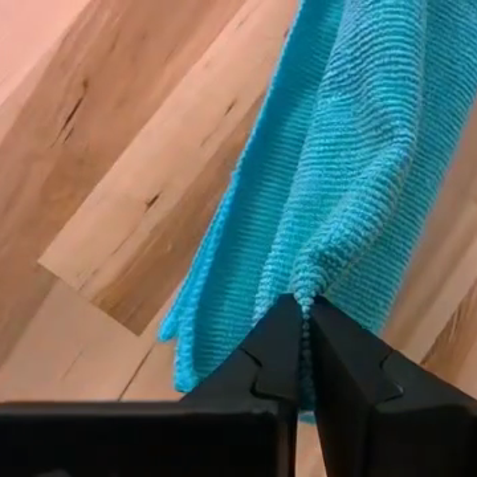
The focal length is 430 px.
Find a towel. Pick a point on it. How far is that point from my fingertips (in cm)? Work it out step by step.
Where the fingertips would meet: at (309, 317), depth ≈ 11.0 cm
Towel: at (394, 131), depth ≈ 12.5 cm
Forward = object depth - fingertip depth = 12.5 - 11.0 = 1.5 cm
Right of the fingertips ≈ 2.6 cm
Down from the fingertips ≈ -5.1 cm
Distance = √(forward² + right² + down²) = √(1.5² + 2.6² + (-5.1)²) = 5.9 cm
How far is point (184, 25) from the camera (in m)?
0.160
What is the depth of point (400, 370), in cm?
6.7
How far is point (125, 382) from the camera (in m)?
0.154
